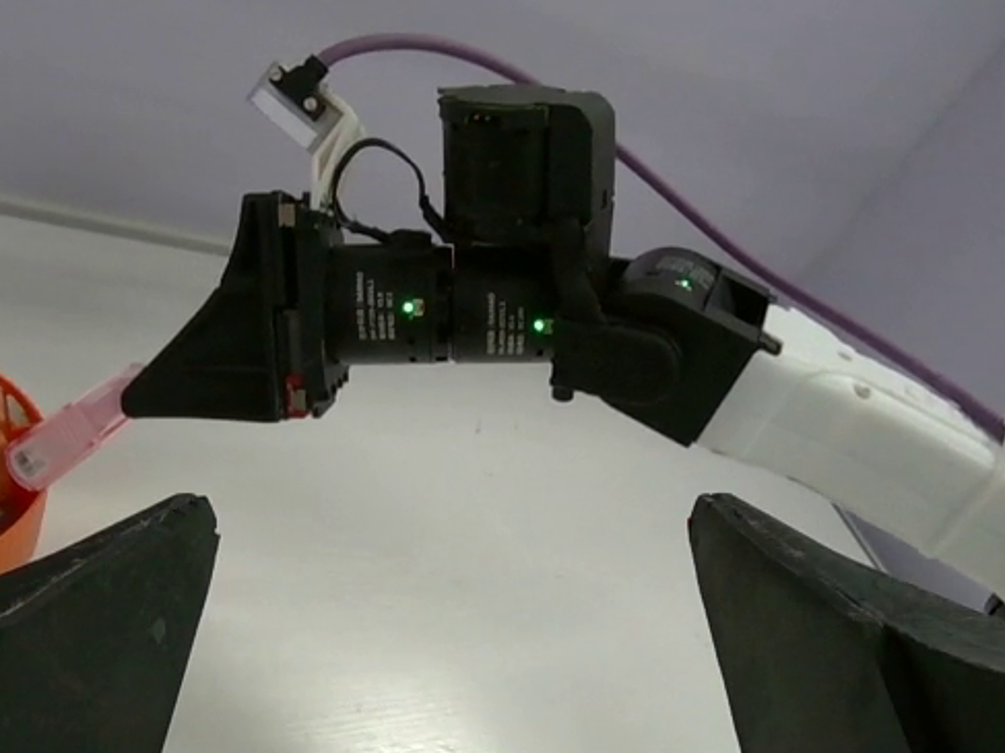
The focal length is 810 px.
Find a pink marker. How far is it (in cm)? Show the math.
Position in the image: (44, 456)
Endpoints: (65, 407), (95, 449)
Size in the image = √((95 - 65)² + (449 - 407)²) = 52 px
Real size ≈ 2.3 cm
Depth = focal length · real size / size in the image = 810 · 2.3 / 52 = 35.8 cm
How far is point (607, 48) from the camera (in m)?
0.744
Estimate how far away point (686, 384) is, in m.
0.325
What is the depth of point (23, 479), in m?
0.386
